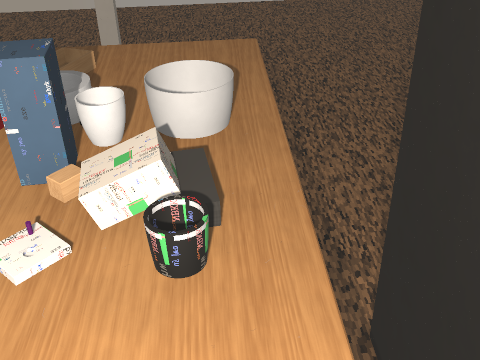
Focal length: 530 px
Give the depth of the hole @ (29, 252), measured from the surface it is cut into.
About 0.4cm

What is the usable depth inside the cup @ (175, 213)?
About 5.1cm

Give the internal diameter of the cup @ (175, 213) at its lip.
About 5.2cm

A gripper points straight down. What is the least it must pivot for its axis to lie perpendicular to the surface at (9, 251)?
About 0°

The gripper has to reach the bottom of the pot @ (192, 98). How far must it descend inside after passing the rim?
About 6.7cm

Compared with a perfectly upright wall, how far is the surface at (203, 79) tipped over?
About 6°

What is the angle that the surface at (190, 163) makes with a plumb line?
About 90°

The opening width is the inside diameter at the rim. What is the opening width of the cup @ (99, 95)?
About 5.9cm

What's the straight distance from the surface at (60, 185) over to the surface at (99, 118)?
About 12.5cm

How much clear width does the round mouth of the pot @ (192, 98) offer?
About 12.1cm

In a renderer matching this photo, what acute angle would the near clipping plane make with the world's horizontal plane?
About 57°

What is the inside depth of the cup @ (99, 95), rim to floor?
About 6.2cm

